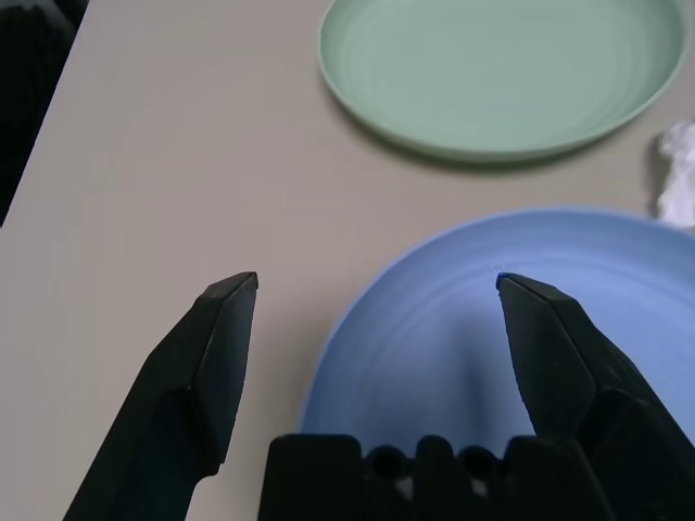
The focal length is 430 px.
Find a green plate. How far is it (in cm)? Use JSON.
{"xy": [471, 80], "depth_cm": 24.4}
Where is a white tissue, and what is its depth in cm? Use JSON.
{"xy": [677, 143], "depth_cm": 19.9}
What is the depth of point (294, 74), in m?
0.28
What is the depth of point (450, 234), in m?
0.18
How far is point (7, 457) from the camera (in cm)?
19.3
